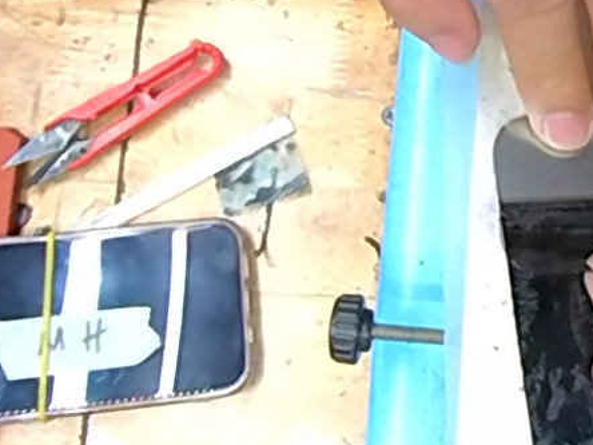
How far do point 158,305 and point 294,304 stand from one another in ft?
0.183

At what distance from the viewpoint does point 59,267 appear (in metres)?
0.334

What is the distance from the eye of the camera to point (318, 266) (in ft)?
1.097

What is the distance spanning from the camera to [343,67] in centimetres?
34.7

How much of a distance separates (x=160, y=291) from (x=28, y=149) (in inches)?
3.51

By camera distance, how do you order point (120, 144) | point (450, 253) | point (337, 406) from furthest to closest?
1. point (120, 144)
2. point (337, 406)
3. point (450, 253)

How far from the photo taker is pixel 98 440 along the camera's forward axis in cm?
33.3

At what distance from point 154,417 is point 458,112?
18.1 centimetres

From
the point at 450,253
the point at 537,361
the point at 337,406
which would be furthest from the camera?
the point at 337,406

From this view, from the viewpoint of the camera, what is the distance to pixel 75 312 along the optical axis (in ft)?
1.082

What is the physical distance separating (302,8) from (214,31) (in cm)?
4.2

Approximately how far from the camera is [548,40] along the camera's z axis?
162 mm

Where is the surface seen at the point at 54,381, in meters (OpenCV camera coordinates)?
(-0.095, 0.063, 0.325)

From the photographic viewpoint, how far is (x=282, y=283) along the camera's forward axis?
33.6 cm

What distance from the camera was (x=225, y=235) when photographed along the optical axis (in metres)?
0.331

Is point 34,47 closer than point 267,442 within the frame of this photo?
No

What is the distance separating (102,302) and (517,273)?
0.196 m

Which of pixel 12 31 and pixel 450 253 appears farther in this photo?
pixel 12 31

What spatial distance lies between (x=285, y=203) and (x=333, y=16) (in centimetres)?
9.1

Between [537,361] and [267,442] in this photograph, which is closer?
[537,361]

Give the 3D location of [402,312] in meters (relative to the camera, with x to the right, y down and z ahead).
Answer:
(0.035, 0.029, 0.247)

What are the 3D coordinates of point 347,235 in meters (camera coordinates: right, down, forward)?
(0.023, 0.006, 0.334)

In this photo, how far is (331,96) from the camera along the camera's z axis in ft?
1.133
